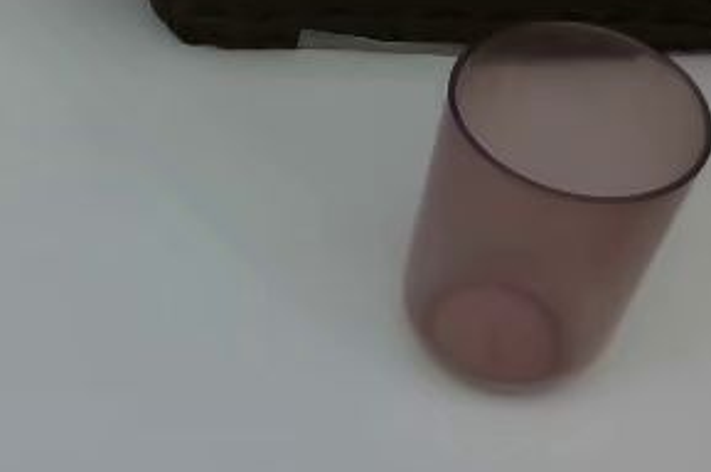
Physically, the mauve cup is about 105 millimeters in length.
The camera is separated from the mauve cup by 424 millimeters.
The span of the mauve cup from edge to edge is 64 millimeters.
